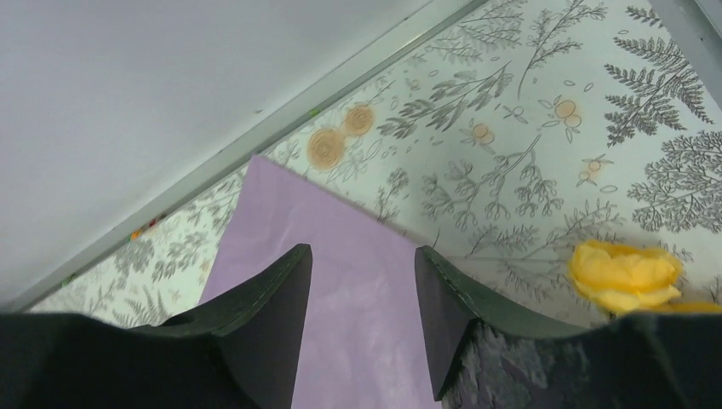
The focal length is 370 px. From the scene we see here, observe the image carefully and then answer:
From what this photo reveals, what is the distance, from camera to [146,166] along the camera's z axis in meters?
0.355

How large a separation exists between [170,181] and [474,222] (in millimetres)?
324

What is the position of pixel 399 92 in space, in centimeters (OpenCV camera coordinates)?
(2.9, -9.7, 30.7)

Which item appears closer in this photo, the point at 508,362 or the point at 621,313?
the point at 508,362

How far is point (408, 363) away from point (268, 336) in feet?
0.780

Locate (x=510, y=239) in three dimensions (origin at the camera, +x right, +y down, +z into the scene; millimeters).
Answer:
(105, 22, 265)

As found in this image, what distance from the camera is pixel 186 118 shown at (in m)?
0.309

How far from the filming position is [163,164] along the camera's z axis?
1.193 ft

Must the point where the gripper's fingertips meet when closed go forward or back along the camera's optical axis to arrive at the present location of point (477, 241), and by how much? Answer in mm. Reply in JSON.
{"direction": "forward", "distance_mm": 126}

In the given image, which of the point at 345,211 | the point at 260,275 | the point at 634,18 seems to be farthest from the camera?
the point at 345,211

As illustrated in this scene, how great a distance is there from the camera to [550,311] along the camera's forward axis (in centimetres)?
25.2

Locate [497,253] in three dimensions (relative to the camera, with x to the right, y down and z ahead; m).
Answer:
(0.097, 0.033, 0.269)

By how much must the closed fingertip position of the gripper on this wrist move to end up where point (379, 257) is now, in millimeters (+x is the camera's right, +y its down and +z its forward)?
(13, 23, 161)

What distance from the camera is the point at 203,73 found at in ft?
0.873

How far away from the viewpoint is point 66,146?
0.285m

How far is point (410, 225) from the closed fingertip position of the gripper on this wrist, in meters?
0.154

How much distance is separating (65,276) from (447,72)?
1.905 feet

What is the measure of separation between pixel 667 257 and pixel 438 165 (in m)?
0.154

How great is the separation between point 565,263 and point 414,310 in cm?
11.6

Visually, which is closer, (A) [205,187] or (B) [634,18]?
(B) [634,18]

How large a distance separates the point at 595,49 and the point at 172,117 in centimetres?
31.9

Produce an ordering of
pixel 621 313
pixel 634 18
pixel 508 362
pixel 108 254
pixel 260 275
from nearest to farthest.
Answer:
pixel 508 362 → pixel 260 275 → pixel 621 313 → pixel 634 18 → pixel 108 254

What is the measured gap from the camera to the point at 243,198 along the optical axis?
379 millimetres

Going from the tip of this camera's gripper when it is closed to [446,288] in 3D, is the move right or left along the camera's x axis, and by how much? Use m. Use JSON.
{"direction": "right", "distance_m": 0.022}

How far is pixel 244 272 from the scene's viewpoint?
374mm

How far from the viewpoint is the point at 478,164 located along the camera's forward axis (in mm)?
277

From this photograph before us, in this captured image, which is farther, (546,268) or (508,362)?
(546,268)
